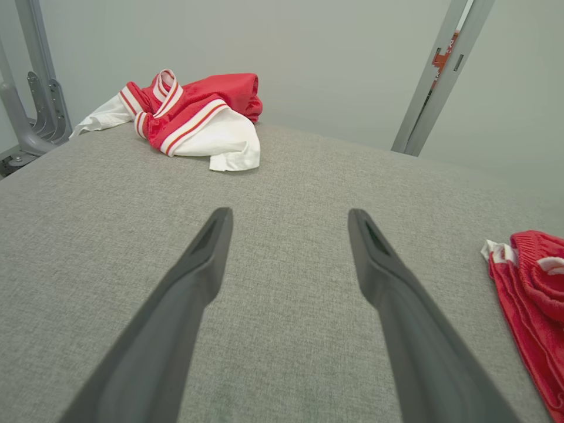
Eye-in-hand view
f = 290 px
> What's the distance from my viewpoint to the point at <102, 80>?
around 771 mm
> Which lies at the greater depth: the point at <371, 397> or the point at <80, 47>?
the point at <80, 47>
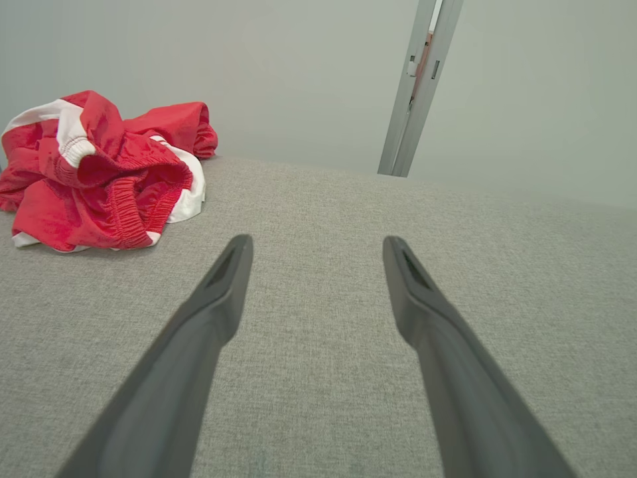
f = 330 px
> What's the distance from my viewpoint to the point at <449, 419>?
around 63 mm
> Which lies at the greater depth: the point at <82, 61> or the point at <90, 313>?
the point at <82, 61>
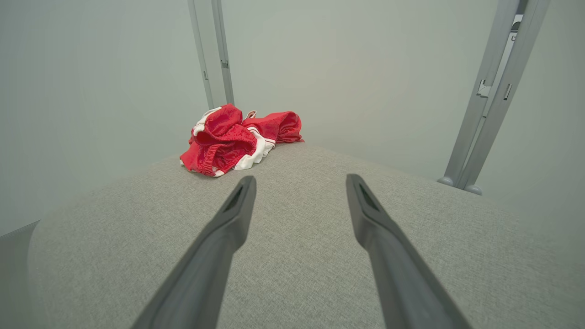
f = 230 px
> What's the distance from my viewpoint to the point at <377, 128>?
around 704 mm
> Which lies at the greater depth: the point at <116, 98> or the point at <399, 59>?
the point at <116, 98>
